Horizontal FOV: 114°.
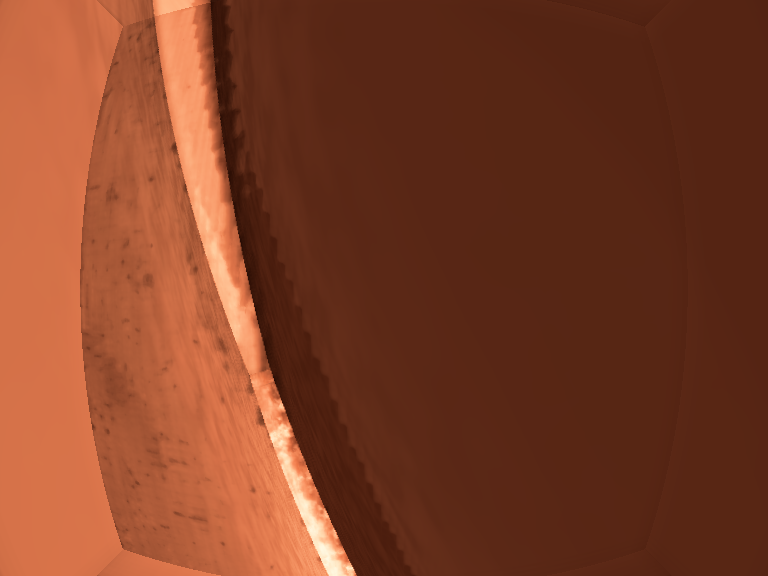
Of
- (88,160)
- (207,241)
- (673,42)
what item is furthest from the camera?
(207,241)

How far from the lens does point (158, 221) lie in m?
0.32

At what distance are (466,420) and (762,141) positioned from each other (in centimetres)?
8.1

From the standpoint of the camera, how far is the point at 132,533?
0.278 feet

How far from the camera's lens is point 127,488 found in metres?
0.10

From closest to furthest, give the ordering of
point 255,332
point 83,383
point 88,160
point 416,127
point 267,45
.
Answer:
point 416,127, point 83,383, point 88,160, point 267,45, point 255,332

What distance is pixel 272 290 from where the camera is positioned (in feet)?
1.45

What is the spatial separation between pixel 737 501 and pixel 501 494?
6.0 cm

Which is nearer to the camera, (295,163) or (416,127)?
(416,127)

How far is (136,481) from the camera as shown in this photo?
107mm

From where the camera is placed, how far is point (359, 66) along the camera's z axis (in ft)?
0.28

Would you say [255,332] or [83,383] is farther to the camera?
[255,332]

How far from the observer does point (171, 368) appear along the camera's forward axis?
228 millimetres

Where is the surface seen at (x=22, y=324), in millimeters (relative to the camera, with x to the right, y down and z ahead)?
(-91, 9, 67)

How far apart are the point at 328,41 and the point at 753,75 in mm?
109

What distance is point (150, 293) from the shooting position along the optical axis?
0.744ft

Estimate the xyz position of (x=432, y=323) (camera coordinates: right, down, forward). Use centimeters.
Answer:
(1.1, 0.8, 9.0)

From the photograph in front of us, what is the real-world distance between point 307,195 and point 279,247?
133 mm

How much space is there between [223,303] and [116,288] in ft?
3.54

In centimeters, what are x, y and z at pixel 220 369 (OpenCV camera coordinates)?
(-24.4, 12.1, 53.3)

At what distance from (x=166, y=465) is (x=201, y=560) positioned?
0.05 m

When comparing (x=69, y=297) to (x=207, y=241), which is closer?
(x=69, y=297)

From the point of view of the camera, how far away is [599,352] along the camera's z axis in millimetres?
46
